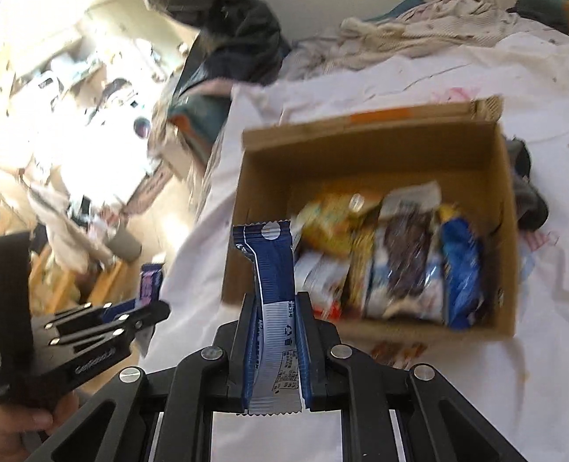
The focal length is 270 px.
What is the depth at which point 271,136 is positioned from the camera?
0.356m

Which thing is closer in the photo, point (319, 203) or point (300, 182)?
point (319, 203)

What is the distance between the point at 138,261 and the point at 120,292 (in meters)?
0.290

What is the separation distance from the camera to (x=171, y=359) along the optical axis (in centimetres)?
35.2

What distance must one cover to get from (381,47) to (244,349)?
98.7 centimetres

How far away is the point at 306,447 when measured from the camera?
0.691 ft

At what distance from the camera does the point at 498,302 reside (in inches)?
7.28

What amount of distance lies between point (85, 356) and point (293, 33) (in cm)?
171.1

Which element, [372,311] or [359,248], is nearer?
[372,311]

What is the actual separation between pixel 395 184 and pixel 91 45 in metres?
3.471

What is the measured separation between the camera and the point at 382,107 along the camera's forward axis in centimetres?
52.2

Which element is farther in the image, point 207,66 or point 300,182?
point 207,66

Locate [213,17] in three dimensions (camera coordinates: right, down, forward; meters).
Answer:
(-0.277, -0.854, 0.806)

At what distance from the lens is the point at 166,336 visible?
1.248 feet

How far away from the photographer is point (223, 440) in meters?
0.242

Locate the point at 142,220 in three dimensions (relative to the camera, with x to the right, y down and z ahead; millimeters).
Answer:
(-1157, -89, 1995)

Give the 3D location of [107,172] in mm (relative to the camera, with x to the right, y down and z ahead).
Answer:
(-1749, -588, 2236)

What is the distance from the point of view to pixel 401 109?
0.358 meters

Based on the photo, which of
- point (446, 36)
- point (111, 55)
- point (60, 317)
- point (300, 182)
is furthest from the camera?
point (111, 55)

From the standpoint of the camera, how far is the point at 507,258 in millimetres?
169

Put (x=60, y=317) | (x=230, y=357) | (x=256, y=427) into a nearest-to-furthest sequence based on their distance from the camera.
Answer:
(x=230, y=357) < (x=60, y=317) < (x=256, y=427)

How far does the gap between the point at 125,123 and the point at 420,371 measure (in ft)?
10.335

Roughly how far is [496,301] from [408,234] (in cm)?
11.4
